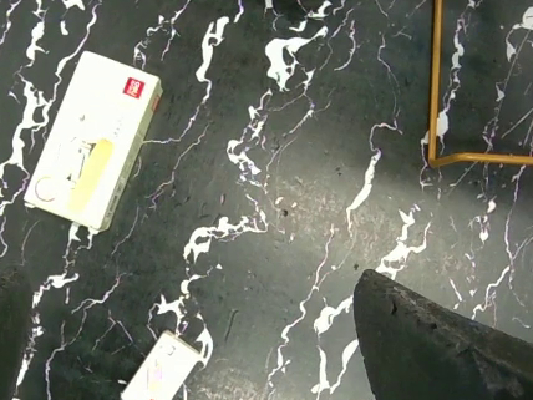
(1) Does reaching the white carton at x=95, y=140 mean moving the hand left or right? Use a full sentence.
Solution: To reach the white carton at x=95, y=140, the hand has to go left.
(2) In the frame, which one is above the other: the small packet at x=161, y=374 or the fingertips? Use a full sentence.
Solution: In the frame, the fingertips are above the small packet at x=161, y=374.
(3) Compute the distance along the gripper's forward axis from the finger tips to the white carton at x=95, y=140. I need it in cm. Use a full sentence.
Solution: The forward offset of the white carton at x=95, y=140 from the gripper's fingertips along the tool axis is 18.9 cm.
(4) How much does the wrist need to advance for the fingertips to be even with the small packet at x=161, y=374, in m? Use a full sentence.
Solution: The fingertips would come level with the small packet at x=161, y=374 after a forward move of 0.073 m.
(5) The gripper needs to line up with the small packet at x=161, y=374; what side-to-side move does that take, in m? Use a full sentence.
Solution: To be in line with the small packet at x=161, y=374, the fingertips should slide 0.024 m left.
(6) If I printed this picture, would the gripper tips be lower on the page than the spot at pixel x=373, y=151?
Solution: Yes.
